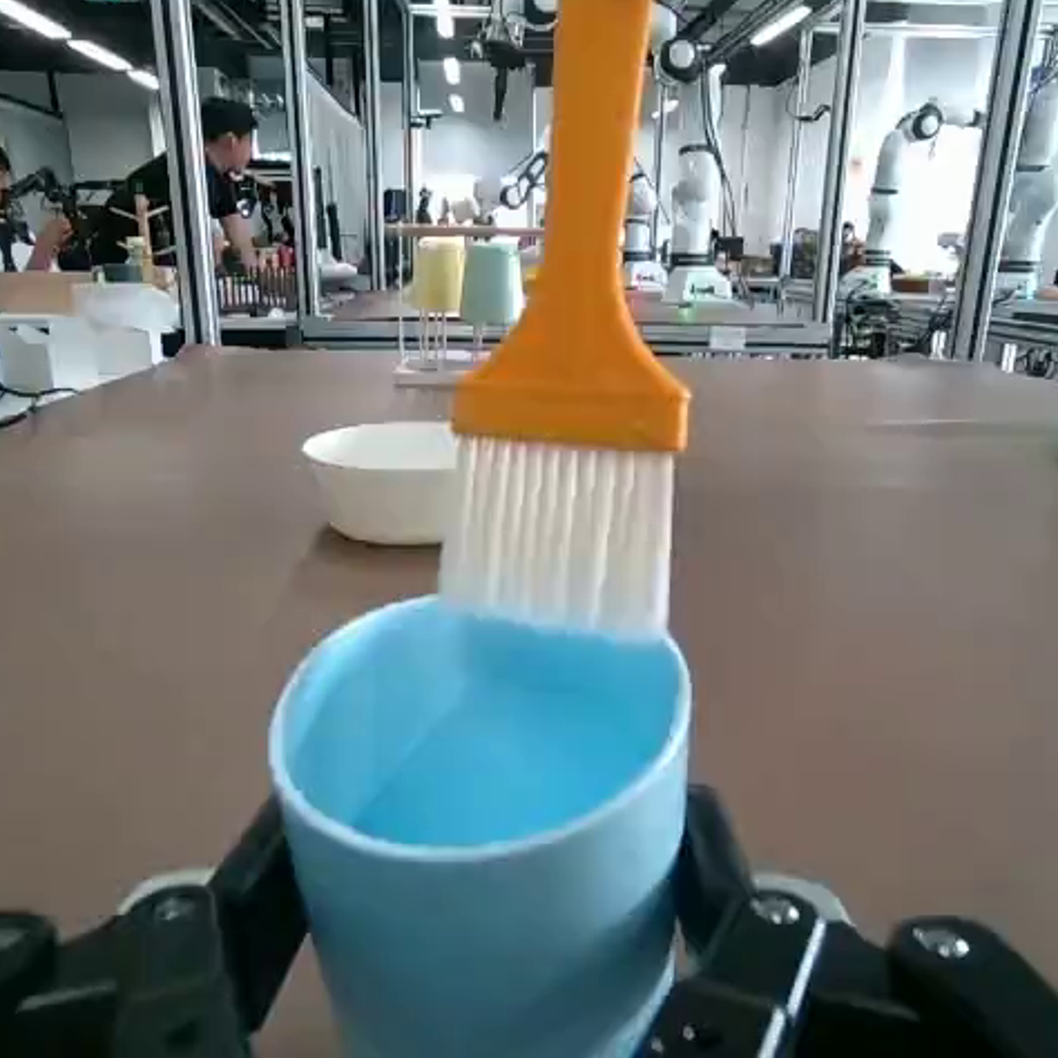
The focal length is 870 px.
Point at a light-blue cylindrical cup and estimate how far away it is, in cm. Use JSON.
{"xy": [483, 773], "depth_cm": 16.8}
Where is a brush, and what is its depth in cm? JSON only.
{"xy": [572, 420], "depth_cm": 14.2}
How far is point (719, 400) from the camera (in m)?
0.939
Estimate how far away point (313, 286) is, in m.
2.009
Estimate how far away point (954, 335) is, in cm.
139.4
